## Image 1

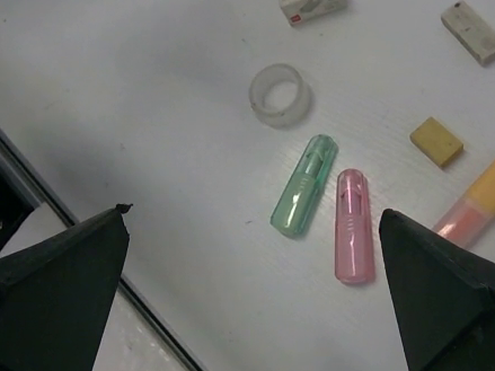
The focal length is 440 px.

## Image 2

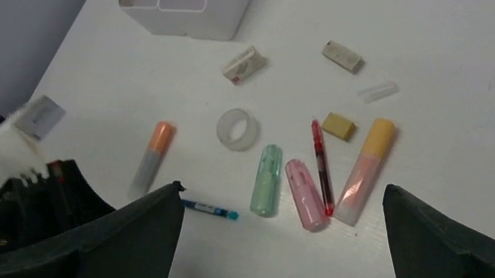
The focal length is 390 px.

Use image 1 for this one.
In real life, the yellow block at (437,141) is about 3.4 centimeters long.
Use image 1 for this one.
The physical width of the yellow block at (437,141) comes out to 2.3 centimeters.
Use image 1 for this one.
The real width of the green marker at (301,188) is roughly 2.7 centimeters.
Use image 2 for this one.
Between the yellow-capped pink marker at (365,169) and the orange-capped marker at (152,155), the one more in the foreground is the yellow-capped pink marker.
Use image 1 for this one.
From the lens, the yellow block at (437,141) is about 31.9 centimeters away.
